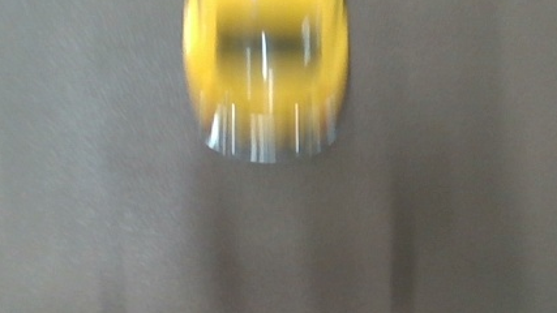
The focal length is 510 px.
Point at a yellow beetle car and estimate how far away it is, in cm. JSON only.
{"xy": [265, 13], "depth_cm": 13.3}
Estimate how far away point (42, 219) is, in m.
0.155
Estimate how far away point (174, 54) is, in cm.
15.5
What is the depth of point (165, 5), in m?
0.154
